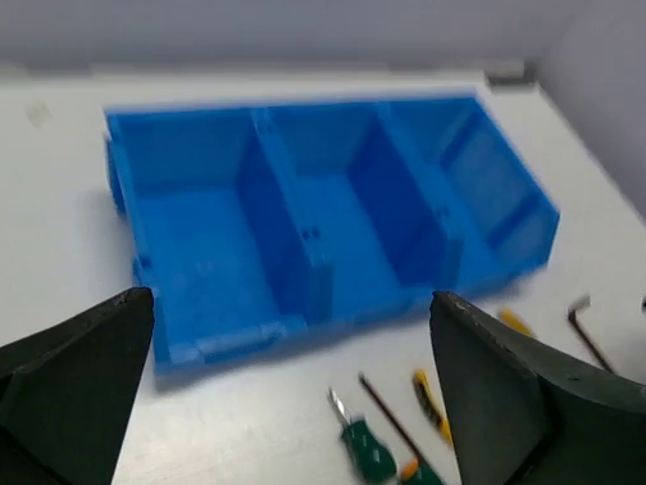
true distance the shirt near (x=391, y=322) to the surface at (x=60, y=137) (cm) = Can't see any shirt
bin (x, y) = (x=215, y=340)
